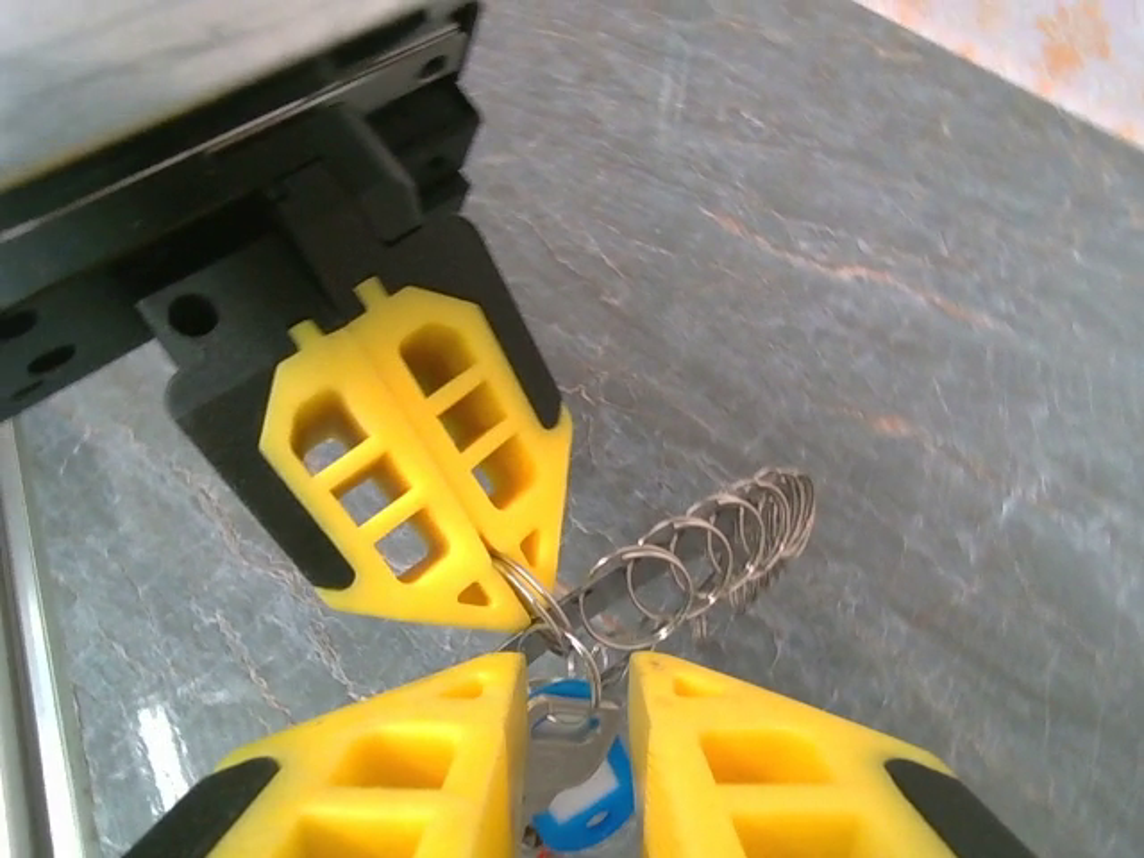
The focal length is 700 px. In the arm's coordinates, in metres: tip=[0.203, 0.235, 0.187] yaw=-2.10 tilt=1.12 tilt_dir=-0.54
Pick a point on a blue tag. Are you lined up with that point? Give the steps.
Blue tag: pixel (574, 826)
Going straight down, the gripper lands at: (579, 780)
Gap right in the image ≈ -0.001 m
Gap up in the image ≈ -0.006 m
Image right, in the arm's axes = (cos(yaw), sin(yaw)) = (cos(-2.10), sin(-2.10)) = (-0.505, -0.863)
Image up, in the arm's axes = (-sin(yaw), cos(yaw)) = (0.863, -0.505)
Move = gap right × image right + gap up × image up = -0.001 × (-0.505, -0.863) + (-0.006) × (0.863, -0.505) = (-0.005, 0.004) m
Target = tip + move = (0.203, 0.235) + (-0.005, 0.004) = (0.198, 0.239) m
Length of the move = √((-0.005)² + 0.004²) = 0.006 m
Lined up (within 0.02 m)? 0.006 < 0.02, so yes
